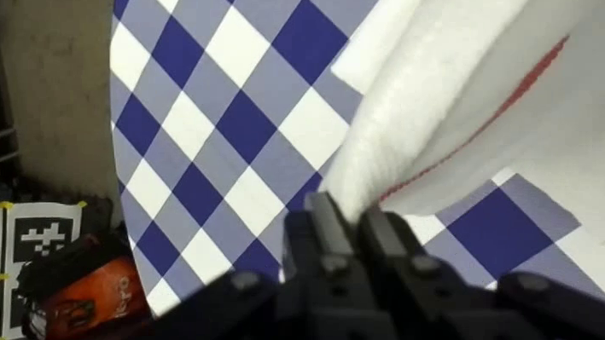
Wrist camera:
Question: By how much does the camera's distance to point <15, 303> exceed its distance to point <296, 228>?
Answer: 182.5cm

Question: Depth of point <370, 58> from the viewer?
Answer: 38.7cm

Question: What's the depth to point <51, 157>?
Answer: 198.8cm

Question: Which is closer: point <165, 300>, point <267, 116>?
Answer: point <267, 116>

Question: Estimate the distance between the camera and point <154, 233>.
Answer: 57.1cm

Question: What's the as-the-crow-flies distance from point <15, 303> to point <296, 228>?
Answer: 210.3cm

Question: Kindly provide the distance between point <165, 300> and point <267, 116>.
Answer: 24.5cm

